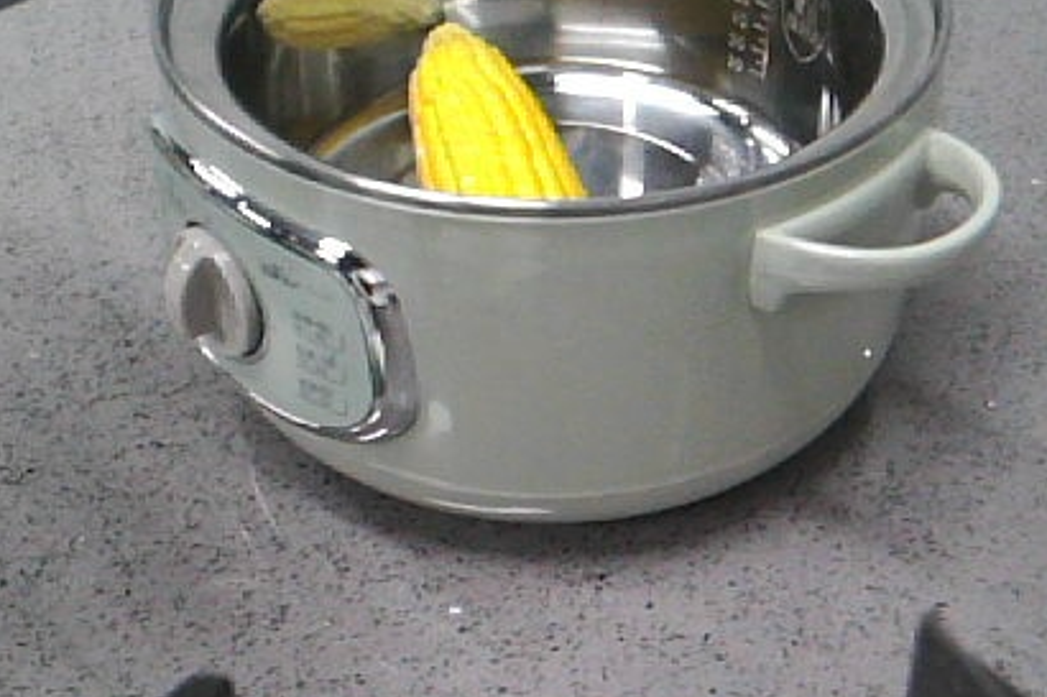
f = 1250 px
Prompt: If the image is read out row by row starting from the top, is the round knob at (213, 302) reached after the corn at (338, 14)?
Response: yes

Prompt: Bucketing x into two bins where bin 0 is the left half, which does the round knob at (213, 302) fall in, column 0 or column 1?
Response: column 0

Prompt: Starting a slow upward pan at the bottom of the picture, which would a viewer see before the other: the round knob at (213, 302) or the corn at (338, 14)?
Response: the round knob

